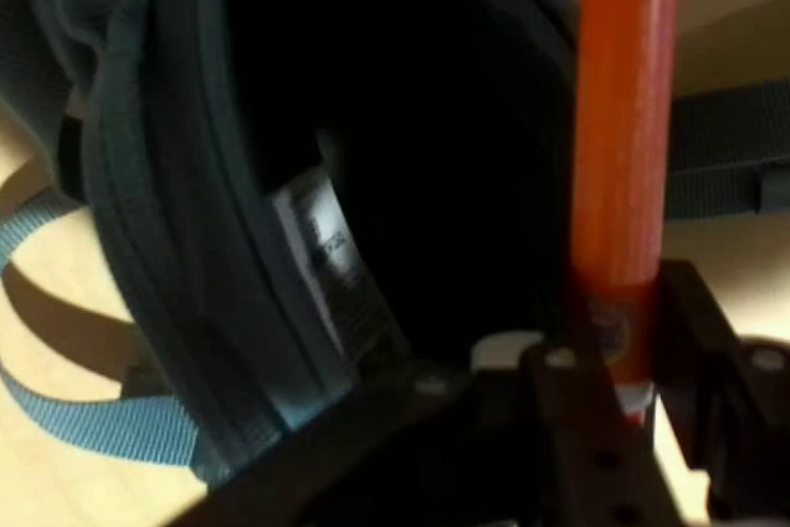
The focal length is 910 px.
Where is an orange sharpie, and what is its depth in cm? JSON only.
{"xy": [629, 66], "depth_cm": 14.5}
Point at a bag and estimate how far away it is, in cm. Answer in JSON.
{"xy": [164, 142], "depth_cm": 17.5}
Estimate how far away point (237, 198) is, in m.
0.172
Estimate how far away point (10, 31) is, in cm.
23.1
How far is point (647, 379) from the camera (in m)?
0.159
